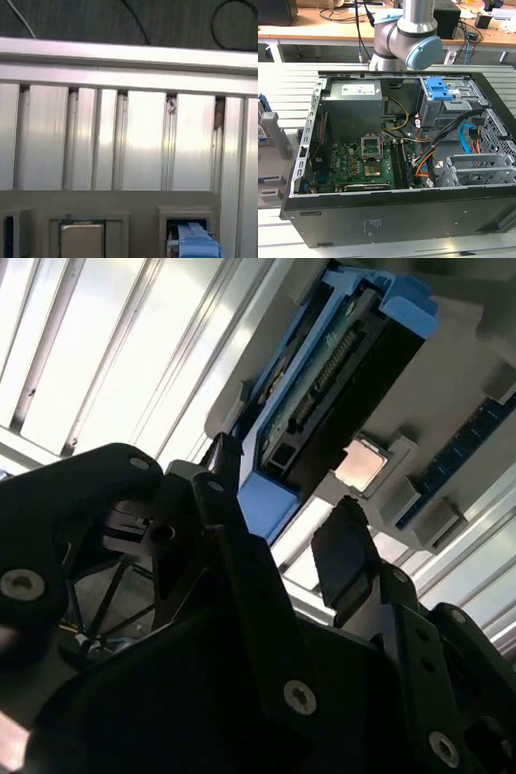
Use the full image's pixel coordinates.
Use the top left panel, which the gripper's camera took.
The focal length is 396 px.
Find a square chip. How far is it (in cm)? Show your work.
Location: (81, 244)
Edge pixels: (59, 244), (103, 244)
Apparent size = 103 − 59 = 44 px
Physical size ≈ 3.2 cm
Distance = focal length × physical size ÷ apparent size = 396 × 3.2 ÷ 44 = 28.8 cm
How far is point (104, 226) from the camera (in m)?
0.304
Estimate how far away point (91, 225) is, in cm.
30.1
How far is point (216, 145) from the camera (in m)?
0.328
